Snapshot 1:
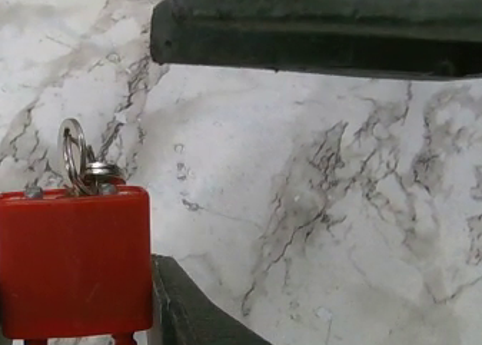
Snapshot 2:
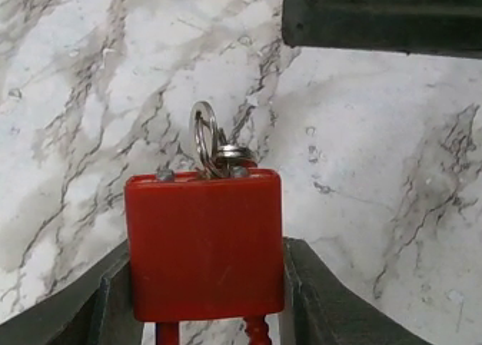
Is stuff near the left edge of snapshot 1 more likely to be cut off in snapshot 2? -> No
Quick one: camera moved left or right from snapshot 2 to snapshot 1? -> Right
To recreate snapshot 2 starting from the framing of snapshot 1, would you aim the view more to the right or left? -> Left
